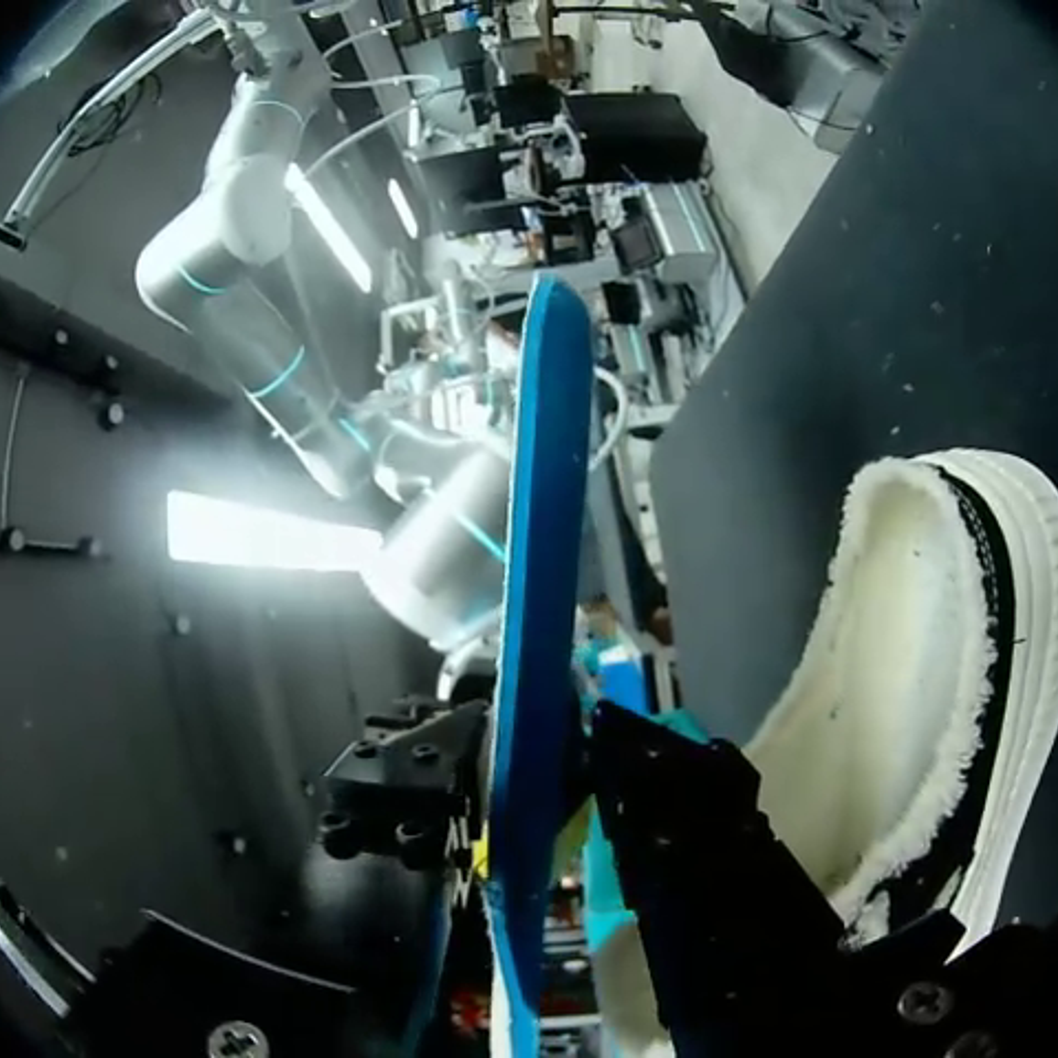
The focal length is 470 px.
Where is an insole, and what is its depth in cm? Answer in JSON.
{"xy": [538, 552], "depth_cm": 7.6}
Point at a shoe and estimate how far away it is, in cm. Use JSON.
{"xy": [924, 660], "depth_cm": 10.5}
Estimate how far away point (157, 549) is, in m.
2.12
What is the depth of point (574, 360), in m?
0.07
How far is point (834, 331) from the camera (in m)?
0.16
